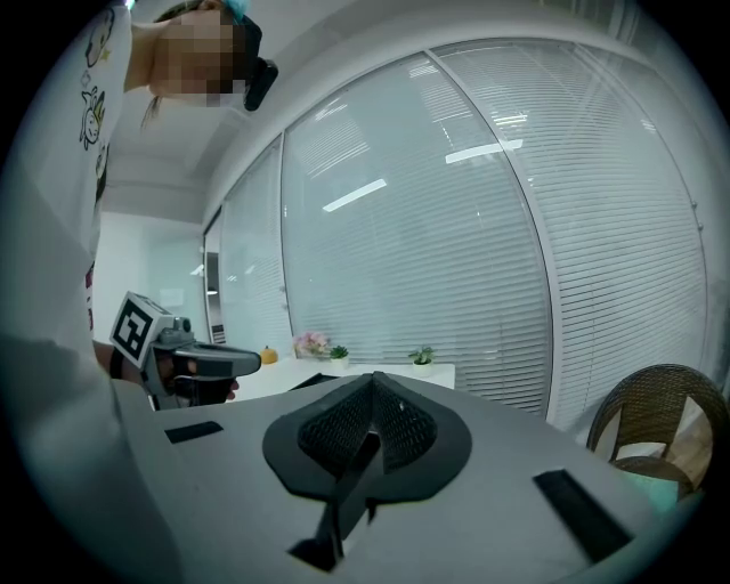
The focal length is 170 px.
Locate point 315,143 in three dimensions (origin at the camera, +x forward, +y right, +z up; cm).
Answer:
(79.8, -29.8, 83.7)

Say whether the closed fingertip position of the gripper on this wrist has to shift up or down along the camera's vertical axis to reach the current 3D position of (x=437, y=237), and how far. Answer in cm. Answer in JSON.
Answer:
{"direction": "up", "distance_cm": 21.7}

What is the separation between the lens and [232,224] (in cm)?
132.6

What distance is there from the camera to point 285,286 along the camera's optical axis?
2.875 feet

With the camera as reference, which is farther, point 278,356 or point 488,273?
point 278,356

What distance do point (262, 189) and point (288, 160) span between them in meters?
0.298

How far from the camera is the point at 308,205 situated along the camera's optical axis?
804mm

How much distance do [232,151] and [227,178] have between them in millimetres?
451

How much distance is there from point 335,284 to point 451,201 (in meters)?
0.535

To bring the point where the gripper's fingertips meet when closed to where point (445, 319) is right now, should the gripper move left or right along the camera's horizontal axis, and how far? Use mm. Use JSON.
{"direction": "right", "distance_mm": 254}

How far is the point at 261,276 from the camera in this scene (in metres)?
1.005

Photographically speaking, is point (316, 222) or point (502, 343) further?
point (316, 222)

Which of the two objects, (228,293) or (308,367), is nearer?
(308,367)

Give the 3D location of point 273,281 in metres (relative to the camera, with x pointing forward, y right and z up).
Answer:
(0.936, -0.549, 0.043)

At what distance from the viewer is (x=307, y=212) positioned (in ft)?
2.648

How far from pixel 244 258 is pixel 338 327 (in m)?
1.000

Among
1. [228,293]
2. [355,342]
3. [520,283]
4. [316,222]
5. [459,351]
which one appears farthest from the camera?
[228,293]

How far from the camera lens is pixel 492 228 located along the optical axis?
440 mm

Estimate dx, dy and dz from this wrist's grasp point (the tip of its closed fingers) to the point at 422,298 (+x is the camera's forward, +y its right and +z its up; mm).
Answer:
(443, 188, 21)

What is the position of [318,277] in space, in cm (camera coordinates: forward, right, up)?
(76.6, -22.0, 4.9)

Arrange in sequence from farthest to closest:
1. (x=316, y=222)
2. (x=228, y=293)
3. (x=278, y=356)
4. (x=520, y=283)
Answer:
(x=228, y=293) > (x=278, y=356) > (x=316, y=222) > (x=520, y=283)

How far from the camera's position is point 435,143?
1.657ft

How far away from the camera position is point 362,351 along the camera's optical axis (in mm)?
663

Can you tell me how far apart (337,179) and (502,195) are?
0.671 metres

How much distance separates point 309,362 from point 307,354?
0.039 meters

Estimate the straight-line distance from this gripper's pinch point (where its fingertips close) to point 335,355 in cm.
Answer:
56.8

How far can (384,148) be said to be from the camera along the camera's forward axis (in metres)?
0.602
